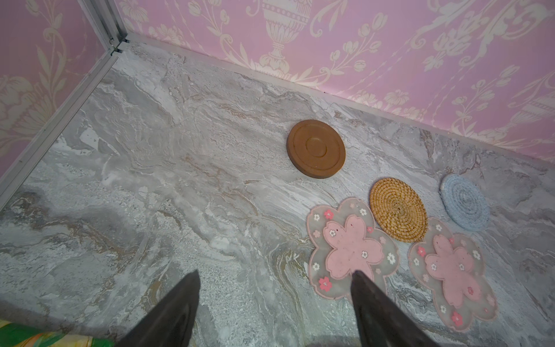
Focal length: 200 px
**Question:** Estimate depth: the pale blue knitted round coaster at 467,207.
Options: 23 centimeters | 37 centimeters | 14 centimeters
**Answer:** 37 centimeters

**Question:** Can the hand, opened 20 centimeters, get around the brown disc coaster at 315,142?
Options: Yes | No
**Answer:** Yes

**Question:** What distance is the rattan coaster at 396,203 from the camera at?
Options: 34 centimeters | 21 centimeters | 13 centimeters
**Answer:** 34 centimeters

